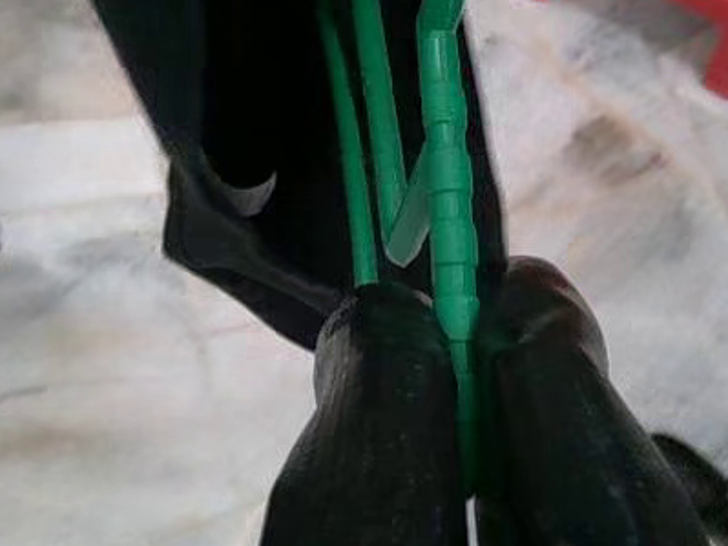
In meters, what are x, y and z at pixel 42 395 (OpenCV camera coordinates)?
(-0.358, 0.136, 0.834)

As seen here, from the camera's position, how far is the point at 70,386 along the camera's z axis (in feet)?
2.74

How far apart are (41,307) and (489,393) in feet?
2.90

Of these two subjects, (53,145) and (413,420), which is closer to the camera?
(413,420)

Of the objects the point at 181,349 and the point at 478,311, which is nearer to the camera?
the point at 478,311

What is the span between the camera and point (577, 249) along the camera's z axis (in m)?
0.87

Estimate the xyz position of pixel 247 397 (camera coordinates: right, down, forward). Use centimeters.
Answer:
(-12.9, 13.8, 82.2)

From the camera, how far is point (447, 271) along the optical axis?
8.8 centimetres

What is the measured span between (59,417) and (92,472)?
0.241 ft

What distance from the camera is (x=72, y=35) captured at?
0.98 meters

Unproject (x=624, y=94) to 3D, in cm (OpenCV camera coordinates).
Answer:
(33.9, -23.3, 93.4)

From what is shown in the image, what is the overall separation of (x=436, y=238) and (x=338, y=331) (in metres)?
0.02

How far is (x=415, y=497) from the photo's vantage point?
62mm

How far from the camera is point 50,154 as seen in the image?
0.93 metres

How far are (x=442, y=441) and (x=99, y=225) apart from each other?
892 millimetres

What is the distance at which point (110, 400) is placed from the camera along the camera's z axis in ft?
2.71

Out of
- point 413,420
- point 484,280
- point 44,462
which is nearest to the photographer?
point 413,420

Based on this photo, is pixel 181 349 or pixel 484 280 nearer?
pixel 484 280

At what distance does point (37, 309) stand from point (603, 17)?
0.81 meters

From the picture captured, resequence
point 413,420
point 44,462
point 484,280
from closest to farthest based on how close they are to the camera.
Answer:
point 413,420
point 484,280
point 44,462

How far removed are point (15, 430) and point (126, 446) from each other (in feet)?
0.42

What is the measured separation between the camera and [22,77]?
965 mm

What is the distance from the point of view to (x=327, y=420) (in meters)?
0.07
